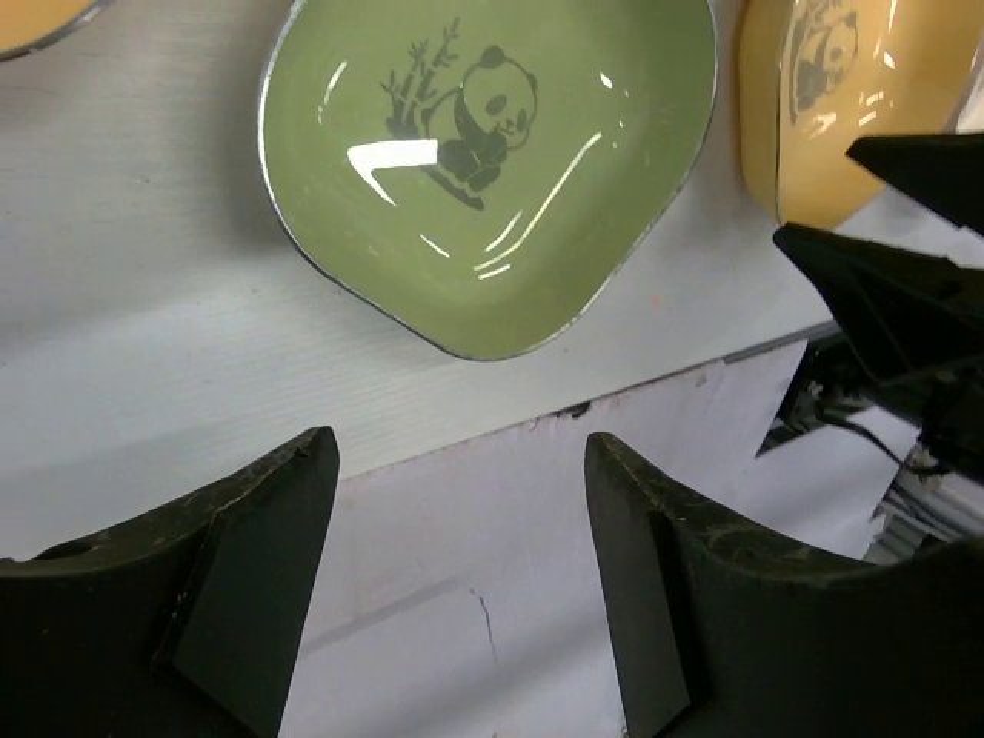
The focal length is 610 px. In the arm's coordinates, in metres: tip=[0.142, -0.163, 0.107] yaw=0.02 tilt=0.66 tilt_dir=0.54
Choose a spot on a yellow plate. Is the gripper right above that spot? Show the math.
Yellow plate: at (835, 73)
Where the gripper would land: (321, 305)
Error right in the picture ≈ 0.270 m
Error up in the picture ≈ 0.059 m
Picture right, in the arm's axes = (cos(yaw), sin(yaw)) = (cos(0.02), sin(0.02)) = (1.000, 0.020)
Picture up, in the arm's axes = (-sin(yaw), cos(yaw)) = (-0.020, 1.000)
Move = error right × picture right + error up × picture up = 0.270 × (1.000, 0.020) + 0.059 × (-0.020, 1.000) = (0.269, 0.064) m
New position = tip + move = (0.142, -0.163) + (0.269, 0.064) = (0.411, -0.099) m
Distance to move = √(0.269² + 0.064²) = 0.277 m
Lined up (within 0.02 m)? 0.277 ≥ 0.02, so no
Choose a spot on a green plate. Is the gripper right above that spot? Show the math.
Green plate: at (469, 160)
Where the gripper would land: (321, 305)
Error right in the picture ≈ 0.060 m
Error up in the picture ≈ 0.042 m
Picture right, in the arm's axes = (cos(yaw), sin(yaw)) = (cos(0.02), sin(0.02)) = (1.000, 0.020)
Picture up, in the arm's axes = (-sin(yaw), cos(yaw)) = (-0.020, 1.000)
Move = error right × picture right + error up × picture up = 0.060 × (1.000, 0.020) + 0.042 × (-0.020, 1.000) = (0.059, 0.043) m
New position = tip + move = (0.142, -0.163) + (0.059, 0.043) = (0.201, -0.120) m
Distance to move = √(0.059² + 0.043²) = 0.073 m
Lined up (within 0.02 m)? 0.073 ≥ 0.02, so no
